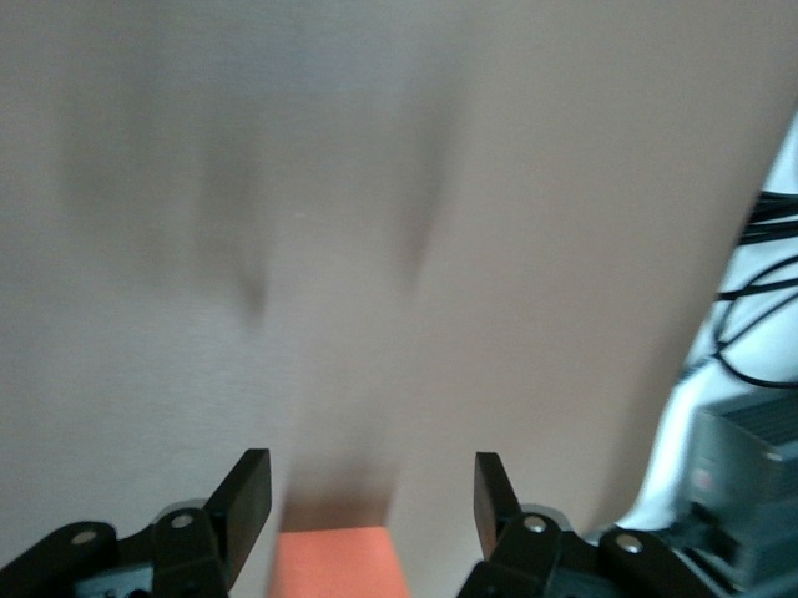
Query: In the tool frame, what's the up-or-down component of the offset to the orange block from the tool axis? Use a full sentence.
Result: In the end effector frame, the vertical misalignment between the approach axis and the orange block is 7.6 cm down.
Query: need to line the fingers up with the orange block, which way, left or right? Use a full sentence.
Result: The side of the gripper that the orange block is on is the left.
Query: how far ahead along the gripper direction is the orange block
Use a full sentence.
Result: The forward distance from the fingertips along the gripper's pointing direction to the orange block is 7.3 cm.
